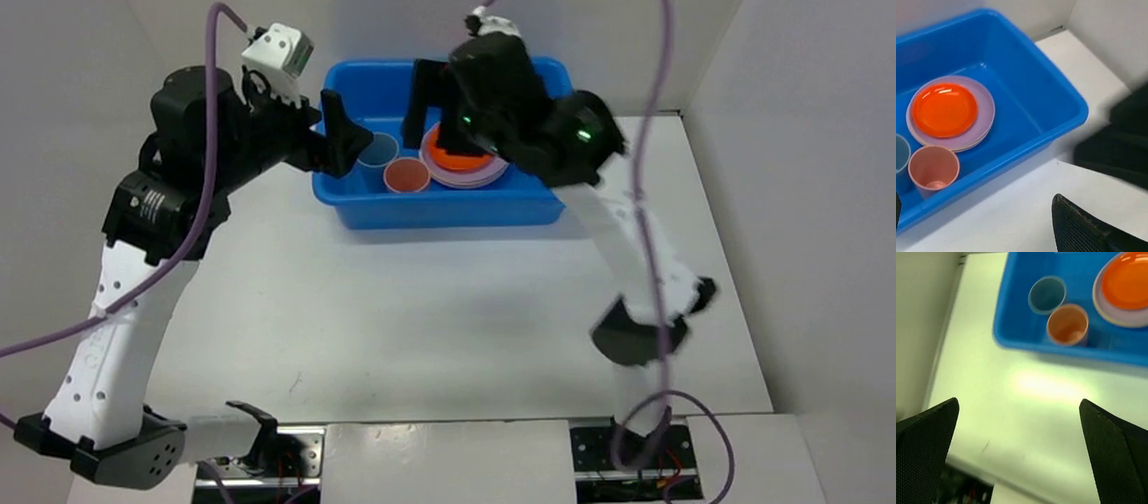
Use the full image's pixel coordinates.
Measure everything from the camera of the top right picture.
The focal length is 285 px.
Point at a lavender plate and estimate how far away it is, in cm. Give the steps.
Pixel: (984, 120)
Opposite edges: (910, 103), (993, 121)
Apparent span = √((993 - 910)² + (121 - 103)²) = 85 px
Real span ≈ 19.7 cm
Distance = focal length · real span / apparent span = 285 · 19.7 / 85 = 66.1 cm
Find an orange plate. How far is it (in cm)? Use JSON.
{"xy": [945, 109], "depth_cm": 66.9}
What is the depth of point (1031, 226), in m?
0.602
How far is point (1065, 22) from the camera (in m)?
0.940
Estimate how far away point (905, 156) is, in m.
0.545
